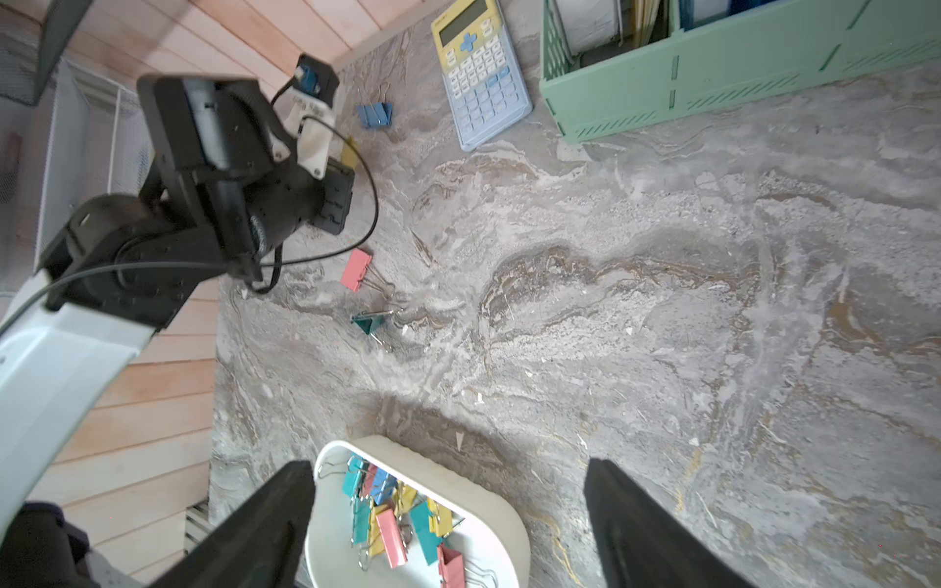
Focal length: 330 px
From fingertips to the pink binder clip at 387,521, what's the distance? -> 33.1 centimeters.
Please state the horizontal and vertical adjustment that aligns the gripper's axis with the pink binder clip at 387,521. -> Left by 7.2 centimeters, down by 28.4 centimeters.
